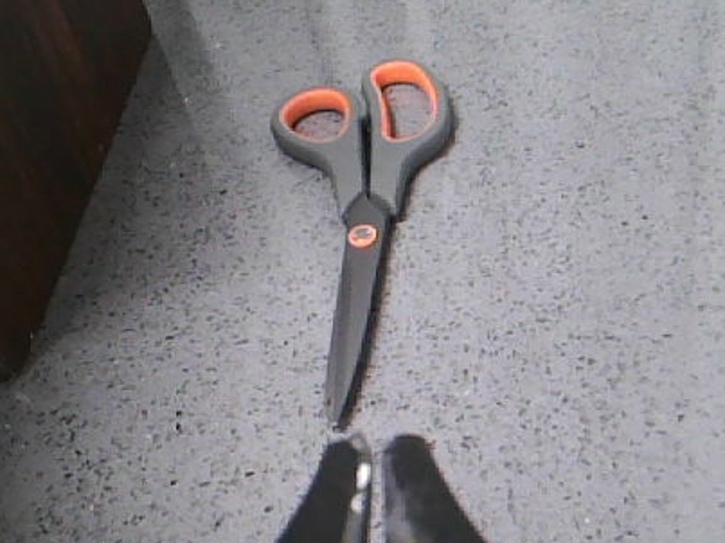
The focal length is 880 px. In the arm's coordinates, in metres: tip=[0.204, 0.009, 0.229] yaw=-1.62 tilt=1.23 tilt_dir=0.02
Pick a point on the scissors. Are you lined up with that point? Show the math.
Scissors: pixel (367, 193)
Where the gripper would land if lowered straight down: below the picture
Error right in the picture ≈ -0.020 m
Error up in the picture ≈ 0.211 m
Picture right, in the arm's axes = (cos(yaw), sin(yaw)) = (cos(-1.62), sin(-1.62)) = (-0.049, -0.999)
Picture up, in the arm's axes = (-sin(yaw), cos(yaw)) = (0.999, -0.049)
Move = error right × picture right + error up × picture up = -0.020 × (-0.049, -0.999) + 0.211 × (0.999, -0.049) = (0.212, 0.010) m
Target = tip + move = (0.204, 0.009) + (0.212, 0.010) = (0.416, 0.019) m
Distance to move = √(0.212² + 0.010²) = 0.212 m
Lined up (within 0.02 m)? 0.212 ≥ 0.02, so no
